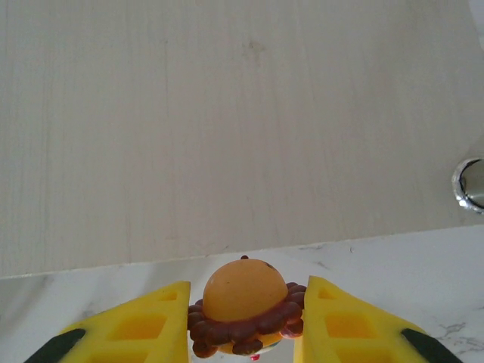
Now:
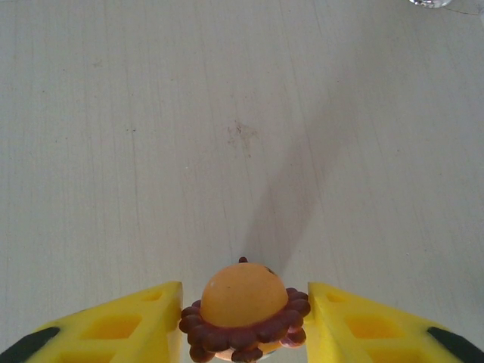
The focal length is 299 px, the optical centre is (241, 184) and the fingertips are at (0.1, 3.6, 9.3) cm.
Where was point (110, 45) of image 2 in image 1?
out of view
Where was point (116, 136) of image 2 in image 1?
[152, 46]
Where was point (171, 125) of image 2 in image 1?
[196, 38]
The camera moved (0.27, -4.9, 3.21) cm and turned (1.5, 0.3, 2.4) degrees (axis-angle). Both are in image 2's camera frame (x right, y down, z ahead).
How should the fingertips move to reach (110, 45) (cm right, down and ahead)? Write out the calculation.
Same point in image 1: out of view, so can't triangulate
Depth by eye ≈ 14.5 cm
Right of the camera ≈ -6.5 cm
Down from the camera ≈ -6.8 cm
From the fingertips = (right, down, depth) - fingertips = (-6.5, -6.8, 14.5) - (0.1, 3.6, 9.3) = (-6.6, -10.4, 5.2) cm
Between the fingers? no
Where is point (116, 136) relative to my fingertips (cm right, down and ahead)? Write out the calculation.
Same point in image 1: (152, 46)
Lens distortion: small
Without the rotation = (152, 46) rotated by (-1.5, -0.3, -2.4) degrees = (146, 59)
Shift in y = 59 - 136 = -77 px
Pixels from centre = 59 - 184 = -125 px
Depth = (focal length * move down - pixels from centre * move ahead) / shift = (299 * (-4.9) - (-125) * 3.21) / (-77) = (-1465.1 - (-401.25)) / (-77) = -1063.85 / (-77) = 13.8 cm
Right of the camera = (x - centre x) * depth / focal length = (116 - 241) * 13.8 / 299 = -5.8 cm
Down from the camera = (y - centre y) * depth / focal length = (136 - 184) * 13.8 / 299 = -2.2 cm
From the fingertips = (right, down, depth) - fingertips = (-5.8, -2.2, 13.8) - (0.1, 3.6, 9.3) = (-5.9, -5.8, 4.5) cm
Between the fingers? no
